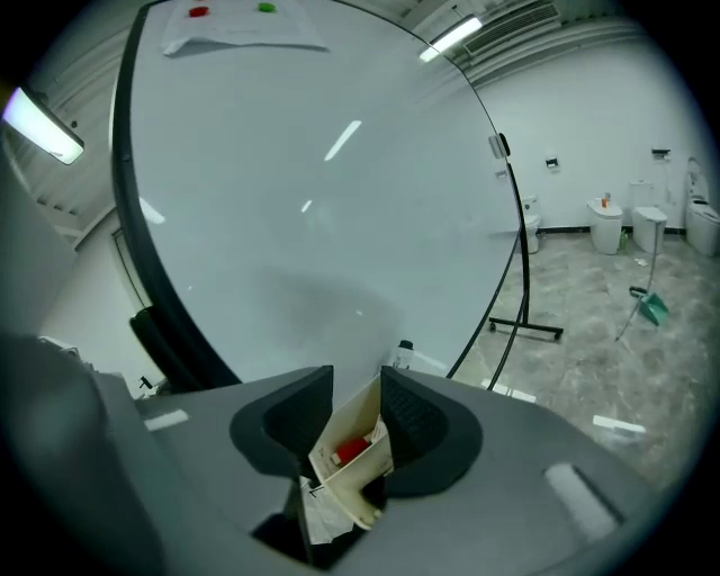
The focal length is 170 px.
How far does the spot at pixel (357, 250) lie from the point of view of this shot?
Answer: About 0.152 m.
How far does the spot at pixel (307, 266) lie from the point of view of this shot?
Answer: About 0.126 m.
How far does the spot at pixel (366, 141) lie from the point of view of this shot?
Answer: About 0.149 m.
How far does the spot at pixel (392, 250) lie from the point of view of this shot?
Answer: About 0.174 m.
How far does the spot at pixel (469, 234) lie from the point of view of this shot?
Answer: About 0.277 m.
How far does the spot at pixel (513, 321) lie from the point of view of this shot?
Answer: About 1.071 m.
